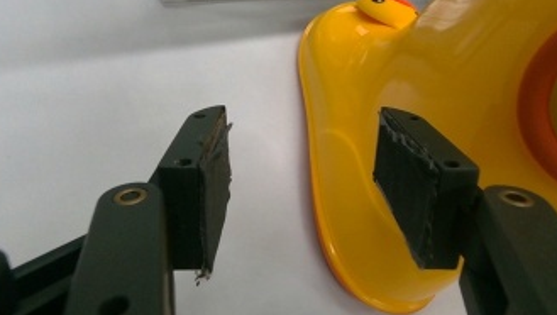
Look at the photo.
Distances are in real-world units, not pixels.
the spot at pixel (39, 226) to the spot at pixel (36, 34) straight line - 4in
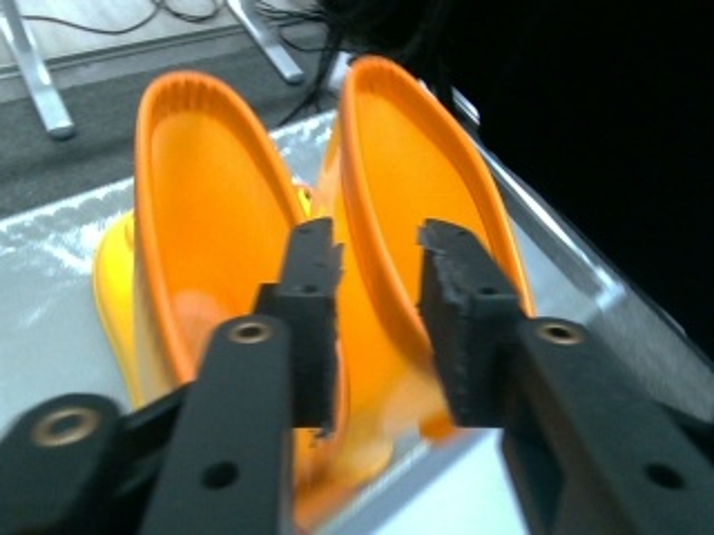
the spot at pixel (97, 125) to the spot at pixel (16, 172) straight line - 9in
